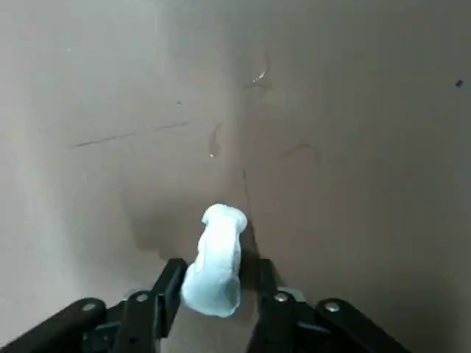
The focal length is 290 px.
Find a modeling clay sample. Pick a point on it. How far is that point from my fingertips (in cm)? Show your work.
Where the fingertips would meet: at (221, 273), depth ≈ 15.6 cm
Modeling clay sample: at (215, 264), depth ≈ 12.7 cm
Ahead = object depth − fingertip depth = 12.7 − 15.6 = -2.9 cm
Right of the fingertips ≈ -0.1 cm
Down from the fingertips ≈ -1.3 cm
Total distance = √(ahead² + right² + down²) = √((-2.9)² + (-0.1)² + (-1.3)²) = 3.2 cm
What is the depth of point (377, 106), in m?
0.141
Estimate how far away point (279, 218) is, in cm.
15.1
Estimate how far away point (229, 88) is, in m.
0.140
